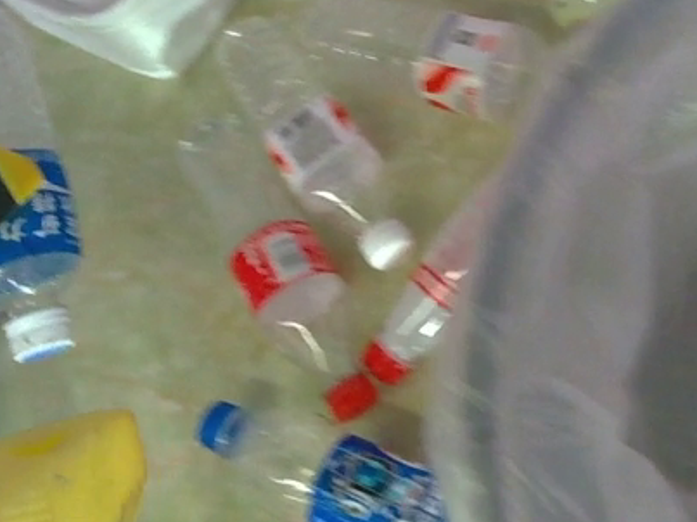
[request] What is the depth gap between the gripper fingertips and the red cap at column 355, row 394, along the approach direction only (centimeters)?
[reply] Around 23.9 cm.
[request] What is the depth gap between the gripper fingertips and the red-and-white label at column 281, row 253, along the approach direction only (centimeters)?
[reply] Around 29.9 cm.
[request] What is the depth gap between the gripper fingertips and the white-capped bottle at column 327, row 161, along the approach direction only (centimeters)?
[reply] Around 33.8 cm.
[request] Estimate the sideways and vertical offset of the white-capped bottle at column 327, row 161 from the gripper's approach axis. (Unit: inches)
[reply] Left 2.2 in; down 4.3 in.
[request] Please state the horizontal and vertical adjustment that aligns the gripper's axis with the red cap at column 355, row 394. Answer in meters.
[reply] Left 0.035 m; down 0.216 m.
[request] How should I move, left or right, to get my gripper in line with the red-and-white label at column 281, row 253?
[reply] Left.
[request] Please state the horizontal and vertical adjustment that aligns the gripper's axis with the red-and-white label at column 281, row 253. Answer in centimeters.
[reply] Left 8.5 cm; down 15.5 cm.
